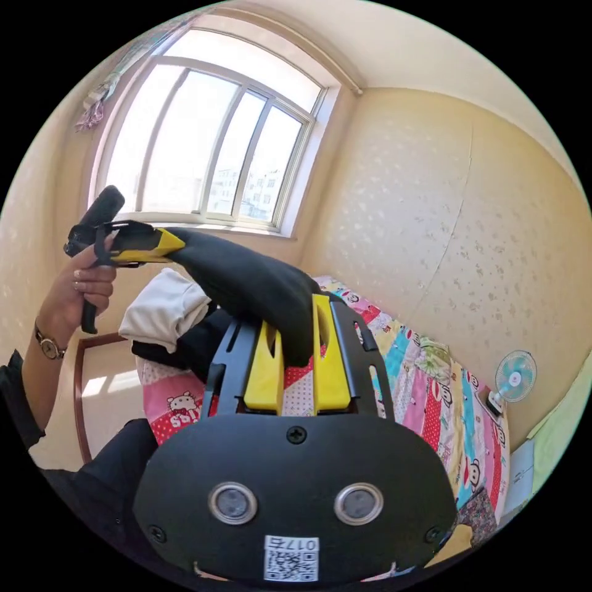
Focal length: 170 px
Input: The spot at <152, 362> is how far from the camera? Use meters. No need to be exact. Use a full sentence.
Output: The z-distance from the camera to the spot at <152, 362> is 0.5 m.
Input: Which is further off, the spot at <266, 220> or the spot at <217, 206>? Use a full sentence.
Output: When the spot at <266, 220> and the spot at <217, 206> are compared by camera distance, the farther is the spot at <266, 220>.
Input: Estimate the camera's range to the spot at <360, 204>. Use meters. No need to be exact. Use a full sentence.
Output: The range from the camera to the spot at <360, 204> is 1.7 m.
Input: between the spot at <430, 355> and the spot at <324, 189> which is further from camera
Use a full sentence.
Output: In terms of distance to the camera, between the spot at <430, 355> and the spot at <324, 189> the larger belongs to the spot at <324, 189>.
Input: Report the depth value at the spot at <447, 275>. Use meters. No need to be exact. Tell me briefly.
Output: The spot at <447, 275> is at a depth of 1.2 m.
